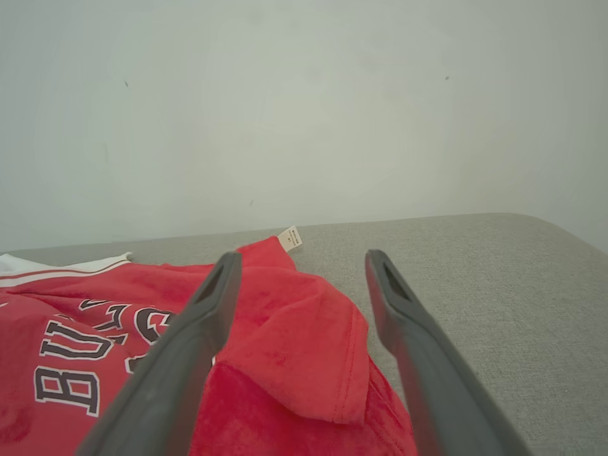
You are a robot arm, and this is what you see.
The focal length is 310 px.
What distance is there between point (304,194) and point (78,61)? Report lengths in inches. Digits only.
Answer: 18.9
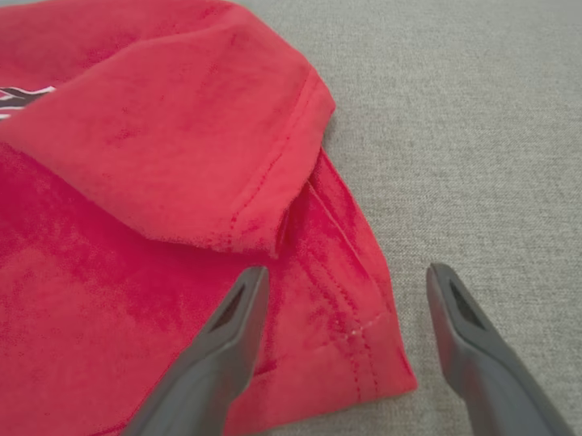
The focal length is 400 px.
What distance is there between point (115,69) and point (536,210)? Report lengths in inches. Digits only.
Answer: 6.2
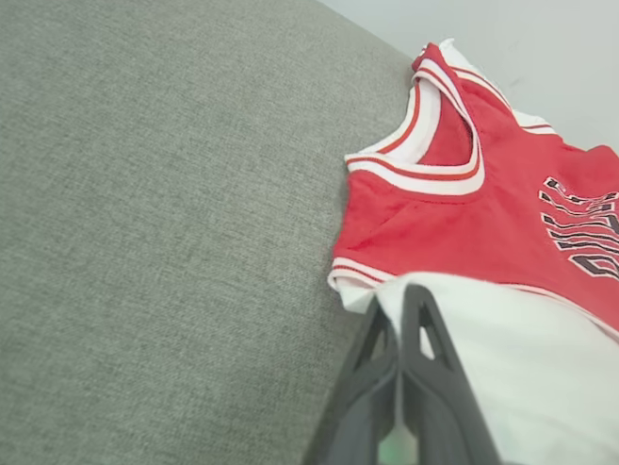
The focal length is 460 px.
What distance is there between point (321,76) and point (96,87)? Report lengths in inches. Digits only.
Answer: 5.2
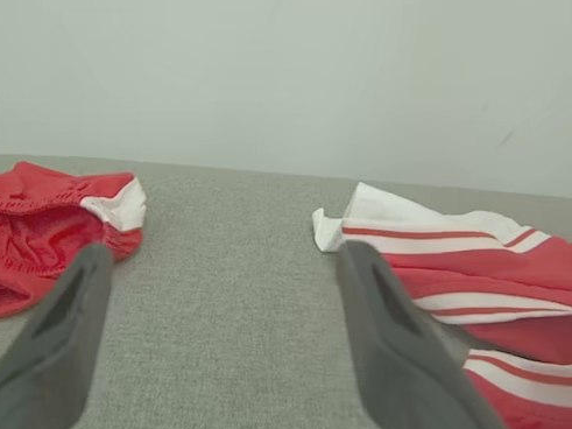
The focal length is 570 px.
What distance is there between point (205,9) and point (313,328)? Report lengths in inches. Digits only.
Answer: 16.2
